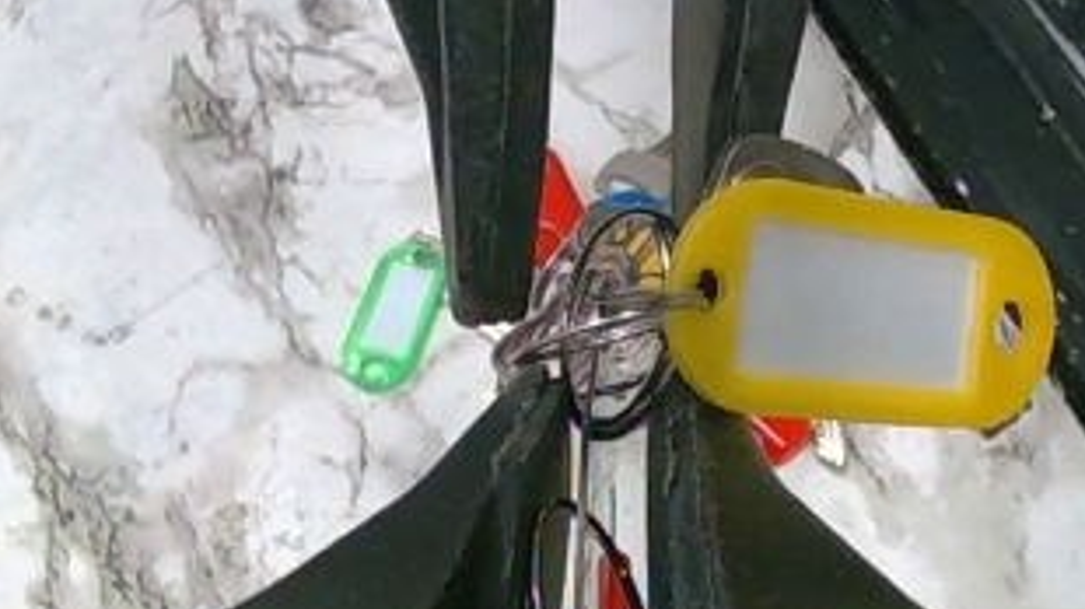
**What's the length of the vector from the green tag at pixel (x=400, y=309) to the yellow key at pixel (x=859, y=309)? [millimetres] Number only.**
295

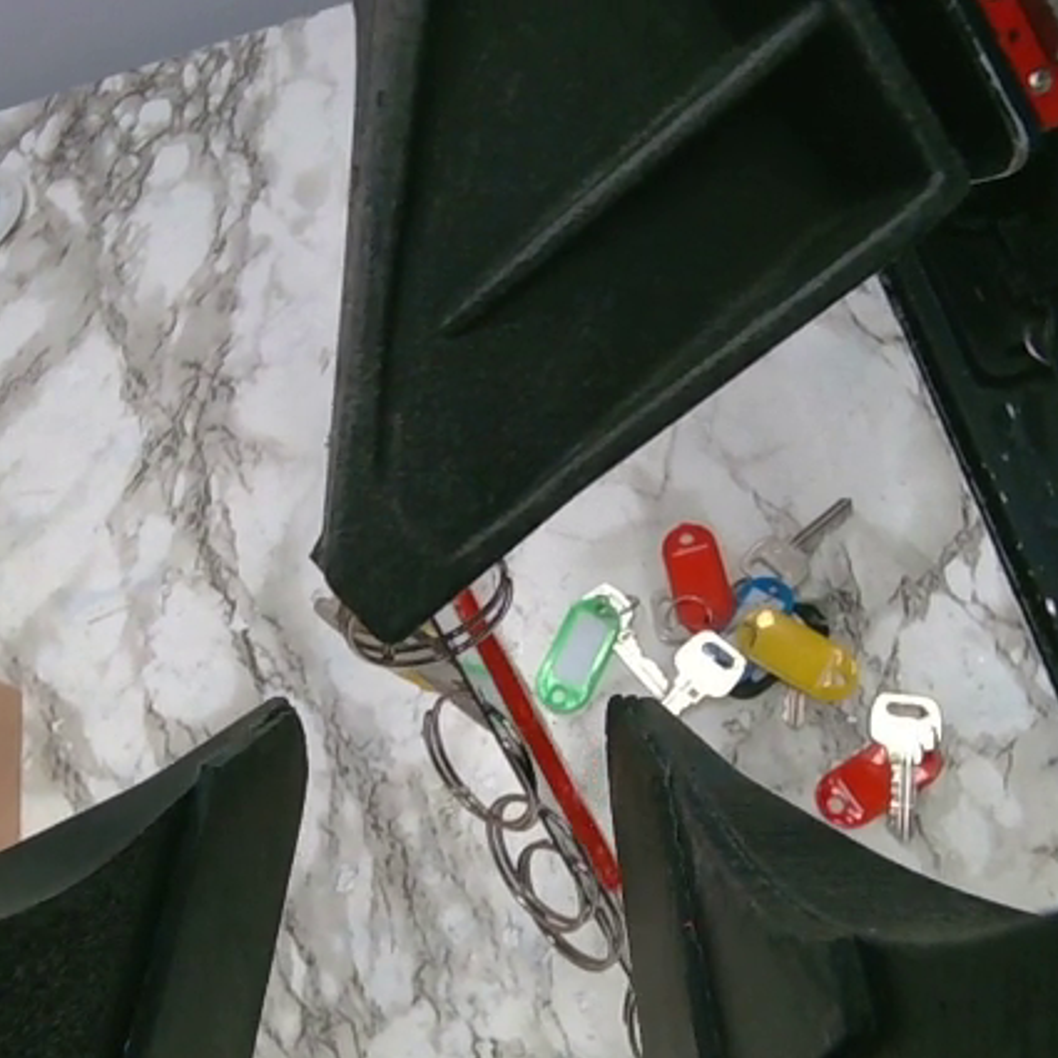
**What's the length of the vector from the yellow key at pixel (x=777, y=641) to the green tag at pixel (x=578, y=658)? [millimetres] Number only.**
77

